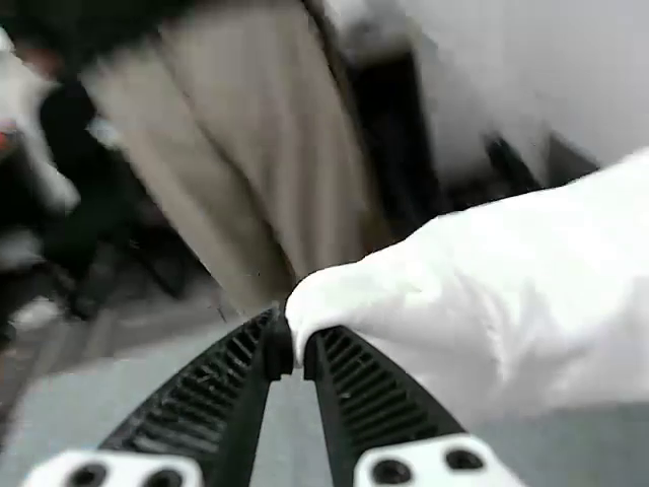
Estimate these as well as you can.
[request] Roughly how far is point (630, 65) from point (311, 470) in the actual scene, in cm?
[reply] 75.5 cm.
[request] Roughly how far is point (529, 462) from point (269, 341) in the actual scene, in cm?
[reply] 42.2 cm.
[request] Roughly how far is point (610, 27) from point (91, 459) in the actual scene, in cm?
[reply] 88.8 cm.
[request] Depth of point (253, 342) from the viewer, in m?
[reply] 0.115 m.
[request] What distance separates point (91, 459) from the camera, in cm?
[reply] 7.4 cm.
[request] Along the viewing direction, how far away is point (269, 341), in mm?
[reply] 117 mm.
